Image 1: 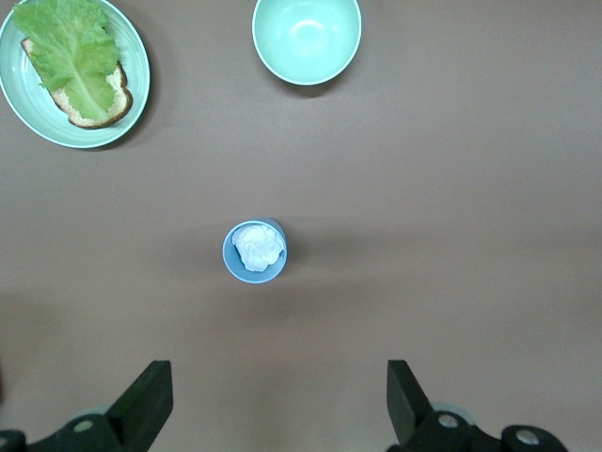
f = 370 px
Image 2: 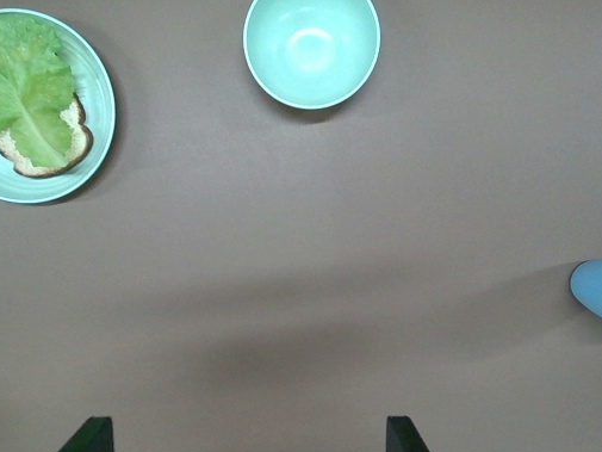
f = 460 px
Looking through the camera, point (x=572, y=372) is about 22.3 inches away.
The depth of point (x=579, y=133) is 21.4 inches.
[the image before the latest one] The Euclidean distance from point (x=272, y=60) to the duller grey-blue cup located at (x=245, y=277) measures 11.2 inches.
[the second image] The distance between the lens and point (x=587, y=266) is 21.4 inches.
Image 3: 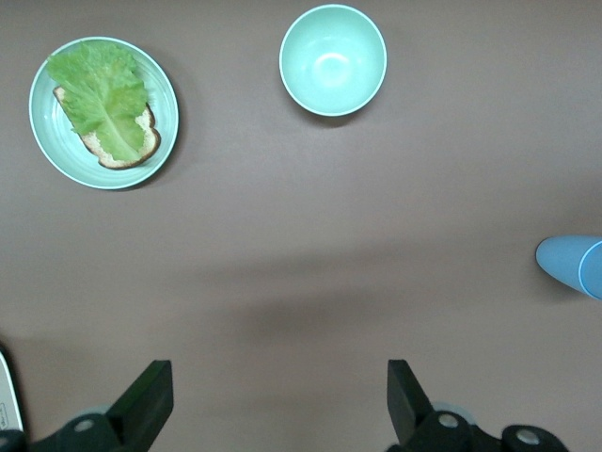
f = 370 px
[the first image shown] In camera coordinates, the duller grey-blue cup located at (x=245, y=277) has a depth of 18.9 inches.
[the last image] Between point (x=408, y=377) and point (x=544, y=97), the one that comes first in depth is point (x=408, y=377).
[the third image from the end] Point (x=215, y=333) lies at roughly 22.7 inches from the camera.
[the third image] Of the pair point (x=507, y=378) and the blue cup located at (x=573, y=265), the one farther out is point (x=507, y=378).
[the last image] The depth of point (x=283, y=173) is 20.7 inches.
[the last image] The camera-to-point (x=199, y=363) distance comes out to 22.0 inches.
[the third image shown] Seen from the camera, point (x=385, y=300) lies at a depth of 21.7 inches.
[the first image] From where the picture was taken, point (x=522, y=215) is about 21.5 inches away.
